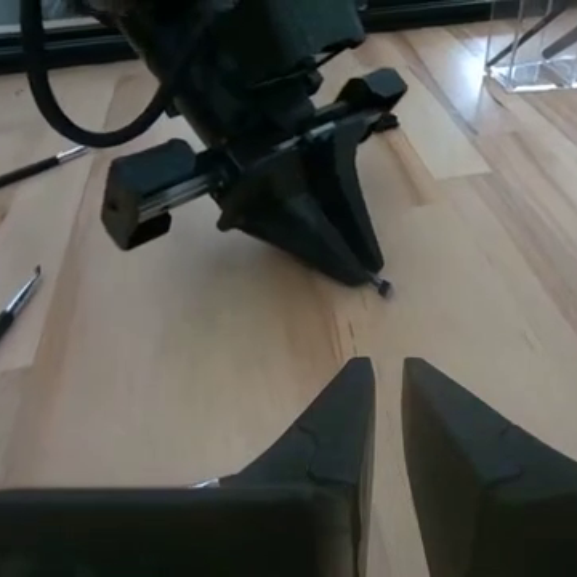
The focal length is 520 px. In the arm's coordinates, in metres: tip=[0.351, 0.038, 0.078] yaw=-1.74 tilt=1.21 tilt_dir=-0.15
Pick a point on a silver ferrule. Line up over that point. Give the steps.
Silver ferrule: pixel (29, 287)
Spot straight below the gripper: (386, 562)
Error right in the picture ≈ -0.184 m
Error up in the picture ≈ 0.140 m
Picture right, in the arm's axes = (cos(yaw), sin(yaw)) = (cos(-1.74), sin(-1.74)) = (-0.168, -0.986)
Picture up, in the arm's axes = (-sin(yaw), cos(yaw)) = (0.986, -0.168)
Move = error right × picture right + error up × picture up = -0.184 × (-0.168, -0.986) + 0.140 × (0.986, -0.168) = (0.169, 0.158) m
New position = tip + move = (0.351, 0.038) + (0.169, 0.158) = (0.520, 0.196) m
Distance to move = √(0.169² + 0.158²) = 0.231 m
Lined up before the move (within 0.02 m)? 0.231 ≥ 0.02, so no
